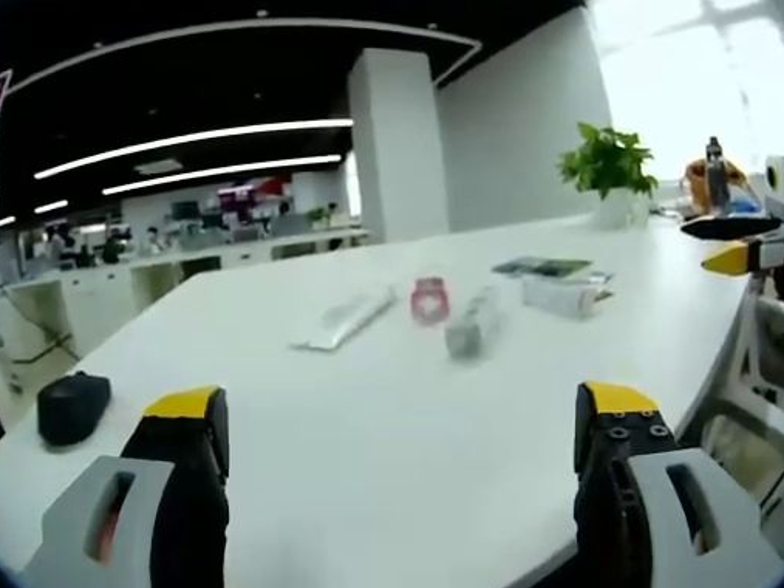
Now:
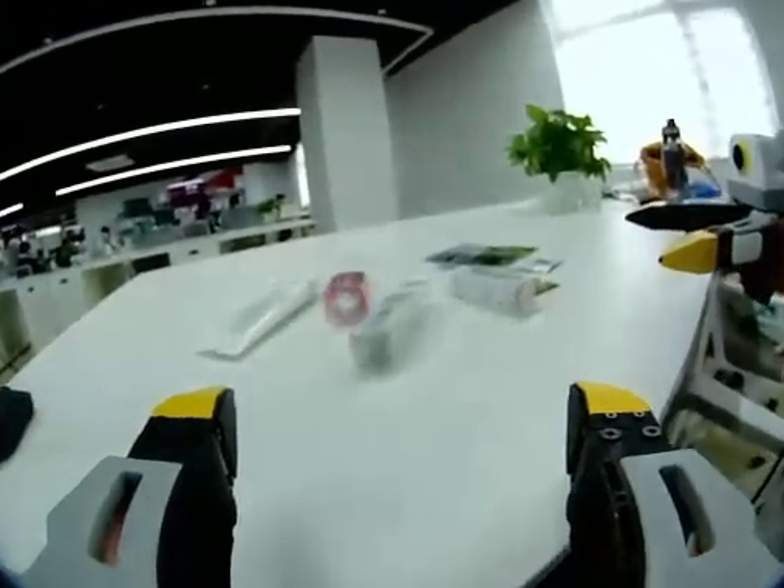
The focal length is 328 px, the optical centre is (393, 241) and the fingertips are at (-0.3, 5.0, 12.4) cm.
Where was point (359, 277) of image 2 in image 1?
[439, 282]
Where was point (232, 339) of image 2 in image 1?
[325, 334]
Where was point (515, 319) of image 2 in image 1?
[578, 323]
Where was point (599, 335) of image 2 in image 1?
[650, 339]
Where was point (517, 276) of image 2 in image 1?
[577, 285]
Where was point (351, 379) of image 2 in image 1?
[437, 372]
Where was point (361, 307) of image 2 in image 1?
[443, 308]
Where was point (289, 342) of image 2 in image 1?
[377, 338]
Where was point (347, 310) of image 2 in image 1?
[430, 310]
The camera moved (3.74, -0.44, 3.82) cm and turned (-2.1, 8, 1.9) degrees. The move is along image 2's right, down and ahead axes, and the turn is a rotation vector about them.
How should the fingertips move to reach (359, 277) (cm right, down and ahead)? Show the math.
Same point in image 1: (439, 282)
Lens distortion: small
Without the rotation = (439, 282) rotated by (2.1, -8, -1.9) degrees = (394, 269)
Shift in x = 394 - 359 = 35 px
Pixels from centre = 394 - 393 = 1 px
Depth = (focal length × move right - pixels from centre × move ahead) / shift = (328 × 3.74 - 1 × 3.82) / 35 = (1226.72 - 3.82) / 35 = 1222.9 / 35 = 34.9 cm
Right of the camera ≈ -3.7 cm
Down from the camera ≈ 4.0 cm
Offset = (right, down, depth) - fingertips = (-3.7, 4.0, 34.9) - (-0.3, 5.0, 12.4) = (-3.4, -1.0, 22.5) cm
Would the fingertips close on that exact spot? no
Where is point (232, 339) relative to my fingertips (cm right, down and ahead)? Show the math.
Same point in image 1: (325, 334)
Lens distortion: too large to triangulate
Depth ≈ 26.8 cm
Right of the camera ≈ -14.9 cm
Down from the camera ≈ 9.1 cm
Offset = (right, down, depth) - fingertips = (-14.9, 9.1, 26.8) - (-0.3, 5.0, 12.4) = (-14.6, 4.1, 14.4) cm
Would the fingertips close on that exact spot? no
